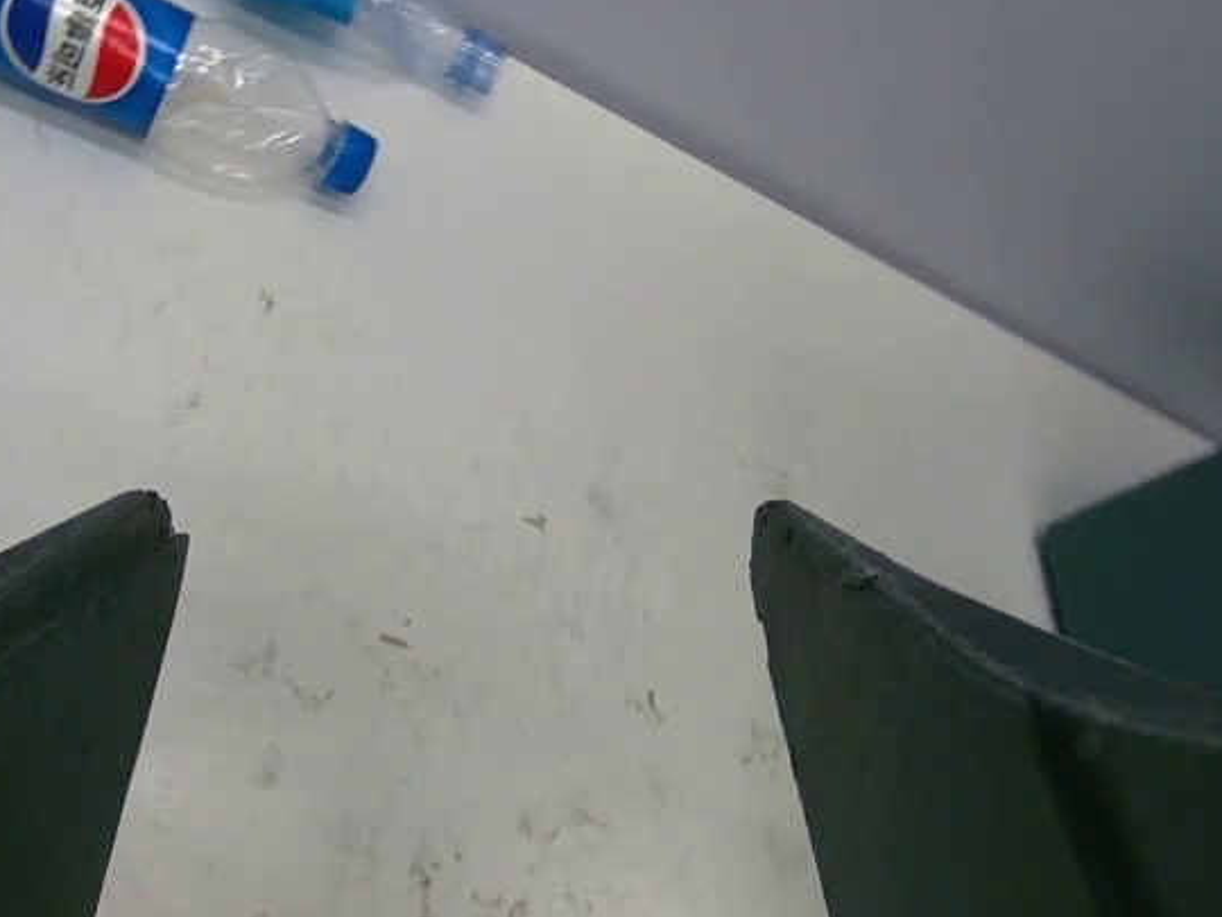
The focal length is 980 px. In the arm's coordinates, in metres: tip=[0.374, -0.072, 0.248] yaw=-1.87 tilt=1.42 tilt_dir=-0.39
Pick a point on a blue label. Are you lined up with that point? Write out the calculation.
Blue label: at (69, 30)
Going straight down, the gripper lands at: (129, 749)
Offset right in the picture: about -0.081 m
Offset up in the picture: about 0.250 m
Picture right, in the arm's axes = (cos(yaw), sin(yaw)) = (cos(-1.87), sin(-1.87)) = (-0.295, -0.956)
Picture up, in the arm's axes = (-sin(yaw), cos(yaw)) = (0.956, -0.295)
Move = offset right * picture right + offset up * picture up = -0.081 * (-0.295, -0.956) + 0.250 * (0.956, -0.295) = (0.263, 0.004) m
New position = tip + move = (0.374, -0.072) + (0.263, 0.004) = (0.637, -0.068) m
Distance to move = sqrt(0.263^2 + 0.004^2) = 0.263 m
Lined up (within 0.02 m)? 0.263 >= 0.02, so no
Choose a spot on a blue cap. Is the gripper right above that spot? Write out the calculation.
Blue cap: at (347, 159)
Going straight down, the gripper lands at: (129, 749)
Offset right in the picture: about 0.040 m
Offset up in the picture: about 0.251 m
Picture right, in the arm's axes = (cos(yaw), sin(yaw)) = (cos(-1.87), sin(-1.87)) = (-0.295, -0.956)
Picture up, in the arm's axes = (-sin(yaw), cos(yaw)) = (0.956, -0.295)
Move = offset right * picture right + offset up * picture up = 0.040 * (-0.295, -0.956) + 0.251 * (0.956, -0.295) = (0.228, -0.112) m
New position = tip + move = (0.374, -0.072) + (0.228, -0.112) = (0.602, -0.184) m
Distance to move = sqrt(0.228^2 + (-0.112)^2) = 0.254 m
Lined up (within 0.02 m)? 0.254 >= 0.02, so no
